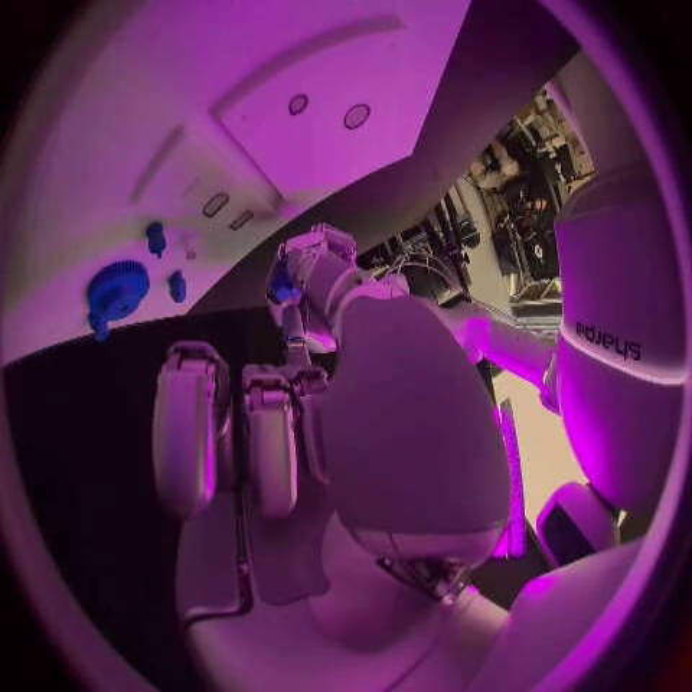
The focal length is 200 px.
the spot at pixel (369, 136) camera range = 13 cm.
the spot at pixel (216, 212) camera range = 12 cm.
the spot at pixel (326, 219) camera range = 28 cm.
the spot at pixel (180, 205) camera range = 9 cm.
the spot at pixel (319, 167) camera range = 15 cm.
